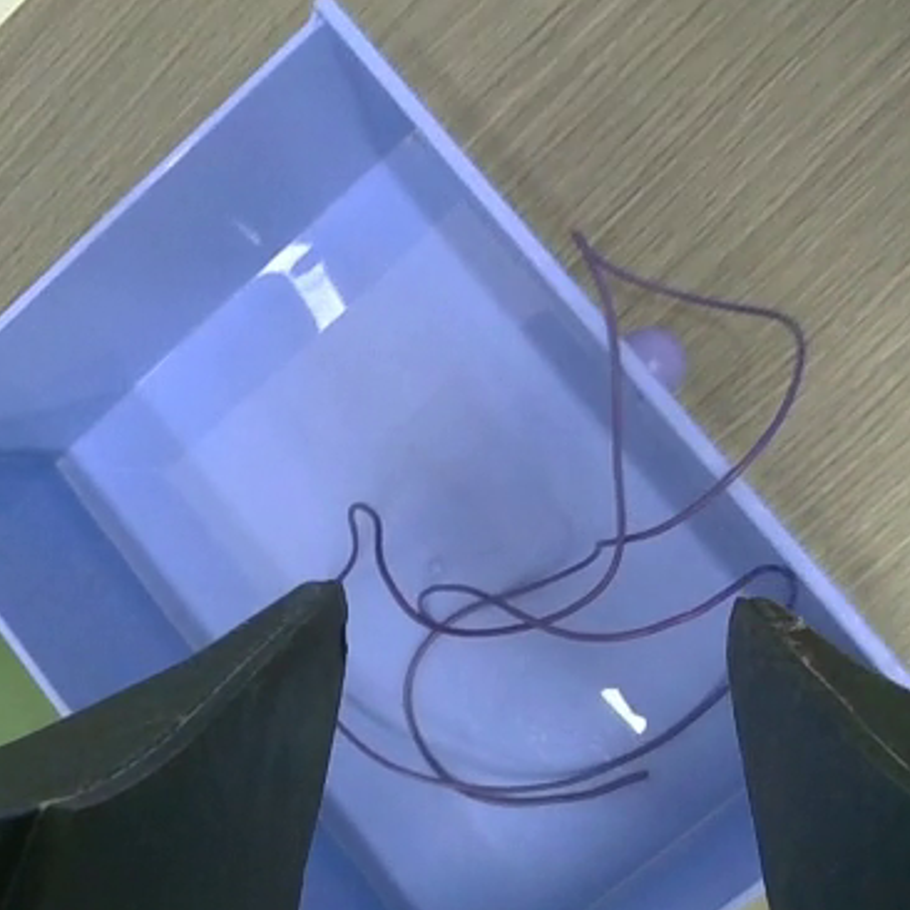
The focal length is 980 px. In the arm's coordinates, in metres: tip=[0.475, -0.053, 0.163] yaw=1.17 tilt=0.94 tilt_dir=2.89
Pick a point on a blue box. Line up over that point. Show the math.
Blue box: pixel (128, 468)
Going straight down, the gripper lands at: (638, 589)
Gap right in the image ≈ -0.163 m
Gap up in the image ≈ 0.036 m
Image right, in the arm's axes = (cos(yaw), sin(yaw)) = (cos(1.17), sin(1.17)) = (0.390, 0.921)
Image up, in the arm's axes = (-sin(yaw), cos(yaw)) = (-0.921, 0.390)
Move = gap right × image right + gap up × image up = -0.163 × (0.390, 0.921) + 0.036 × (-0.921, 0.390) = (-0.097, -0.136) m
New position = tip + move = (0.475, -0.053) + (-0.097, -0.136) = (0.378, -0.189) m
Length of the move = √((-0.097)² + (-0.136)²) = 0.167 m
Already lined up (within 0.02 m)? 0.167 ≥ 0.02, so no
